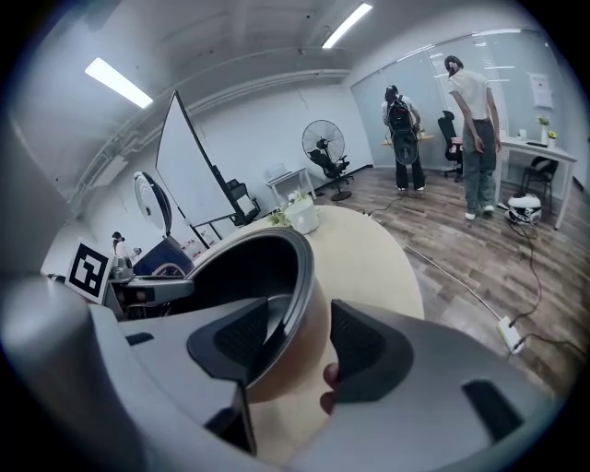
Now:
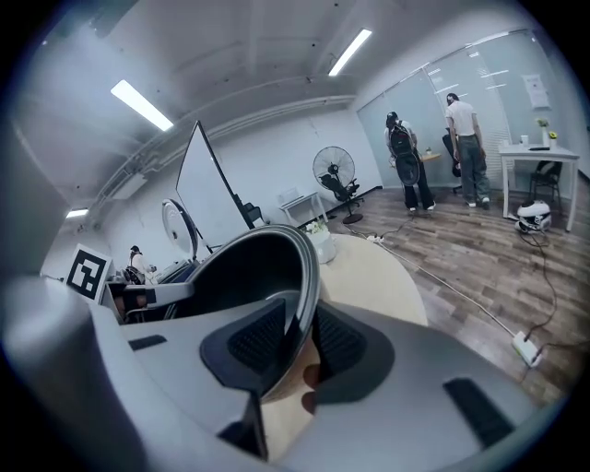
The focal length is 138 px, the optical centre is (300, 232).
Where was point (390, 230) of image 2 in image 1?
[378, 208]
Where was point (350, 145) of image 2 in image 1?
[342, 120]
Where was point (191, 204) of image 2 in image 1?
[172, 183]
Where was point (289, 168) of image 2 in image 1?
[276, 142]
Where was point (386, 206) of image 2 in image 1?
[376, 185]
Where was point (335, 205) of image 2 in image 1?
[323, 182]
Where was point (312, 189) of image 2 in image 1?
[301, 164]
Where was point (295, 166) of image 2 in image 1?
[283, 140]
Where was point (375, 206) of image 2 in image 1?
[365, 185]
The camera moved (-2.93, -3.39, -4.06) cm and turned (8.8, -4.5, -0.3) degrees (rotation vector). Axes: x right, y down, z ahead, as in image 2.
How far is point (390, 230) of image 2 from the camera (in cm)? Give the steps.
Same point in image 1: (378, 208)
Lens distortion: too large to triangulate
Depth ≈ 174.5 cm
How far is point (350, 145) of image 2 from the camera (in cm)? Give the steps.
Same point in image 1: (342, 120)
Lens distortion: too large to triangulate
Depth ≈ 331.8 cm
